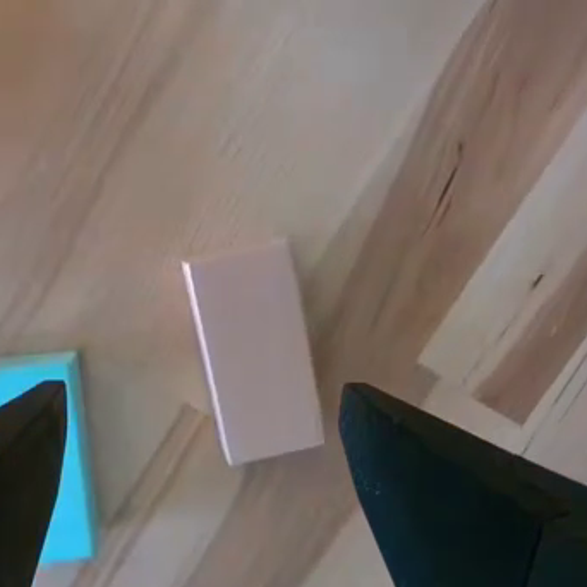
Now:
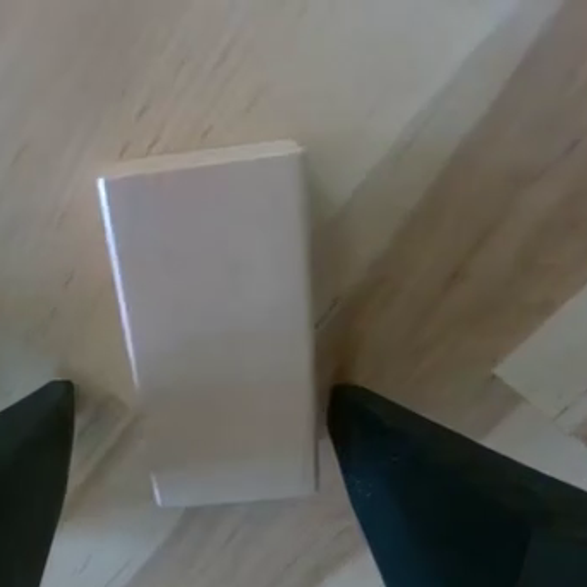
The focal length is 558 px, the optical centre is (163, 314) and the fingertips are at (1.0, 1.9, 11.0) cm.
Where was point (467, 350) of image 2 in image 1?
[399, 349]
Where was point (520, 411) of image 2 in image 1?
[439, 385]
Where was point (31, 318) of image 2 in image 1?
[136, 358]
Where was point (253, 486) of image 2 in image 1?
[289, 440]
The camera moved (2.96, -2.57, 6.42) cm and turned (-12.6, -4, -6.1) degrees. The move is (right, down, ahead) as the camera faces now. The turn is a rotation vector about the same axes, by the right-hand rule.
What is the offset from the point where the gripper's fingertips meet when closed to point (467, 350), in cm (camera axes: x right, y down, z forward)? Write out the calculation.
In image 1: (399, 349)
Lens distortion: small
Without the rotation = (399, 349) rotated by (12.6, 4, 6.1) degrees = (449, 253)
Disparity in y = 253 − 350 = -97 px
Pixels from centre = 253 − 314 = -61 px
Depth = (focal length × move down − pixels from centre × move ahead) ÷ disparity = (558 × (-2.57) − (-61) × 6.42) ÷ (-97) = (-1434.06 − (-391.62)) ÷ (-97) = -1042.44 ÷ (-97) = 10.7 cm
Right of the camera = (x − centre x) × depth ÷ focal length = (467 − 163) × 10.7 ÷ 558 = 5.8 cm
Down from the camera = (y − centre y) × depth ÷ focal length = (350 − 314) × 10.7 ÷ 558 = 0.7 cm
From the fingertips = (right, down, depth) − fingertips = (5.8, 0.7, 10.7) − (1.0, 1.9, 11.0) = (4.8, -1.2, -0.3) cm
Would closing now pinch that exact spot? maybe
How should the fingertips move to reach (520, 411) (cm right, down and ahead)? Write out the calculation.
In image 1: (439, 385)
Lens distortion: small
Without the rotation = (439, 385) rotated by (12.6, 4, 6.1) degrees = (483, 294)
Disparity in y = 294 − 411 = -117 px
Pixels from centre = 294 − 314 = -20 px
Depth = (focal length × move down − pixels from centre × move ahead) ÷ disparity = (558 × (-2.57) − (-20) × 6.42) ÷ (-117) = (-1434.06 − (-128.4)) ÷ (-117) = -1305.66 ÷ (-117) = 11.2 cm
Right of the camera = (x − centre x) × depth ÷ focal length = (520 − 163) × 11.2 ÷ 558 = 7.2 cm
Down from the camera = (y − centre y) × depth ÷ focal length = (411 − 314) × 11.2 ÷ 558 = 1.9 cm
From the fingertips = (right, down, depth) − fingertips = (7.2, 1.9, 11.2) − (1.0, 1.9, 11.0) = (6.2, 0.0, 0.2) cm
Would closing now pinch that exact spot? no
